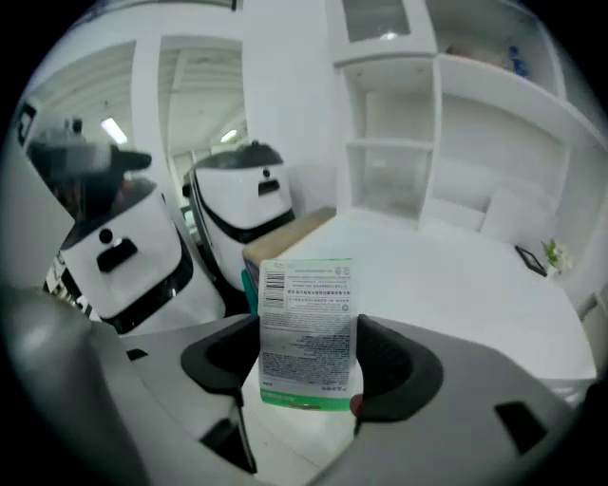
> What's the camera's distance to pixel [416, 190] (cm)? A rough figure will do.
approximately 56 centimetres
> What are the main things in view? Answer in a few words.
Printed packet, gripper jaws, white shelves, white desk, black-and-white machines, small plant
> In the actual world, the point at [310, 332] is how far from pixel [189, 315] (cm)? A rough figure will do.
approximately 72 centimetres
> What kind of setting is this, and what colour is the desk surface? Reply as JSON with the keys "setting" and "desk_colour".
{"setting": "indoor room", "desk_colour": "white"}
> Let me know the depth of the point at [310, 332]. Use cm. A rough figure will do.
approximately 9 centimetres
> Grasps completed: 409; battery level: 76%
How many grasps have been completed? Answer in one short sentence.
409 grasps have been completed.
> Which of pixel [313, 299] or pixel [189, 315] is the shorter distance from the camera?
pixel [313, 299]
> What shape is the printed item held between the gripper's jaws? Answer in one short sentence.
It is rectangular.
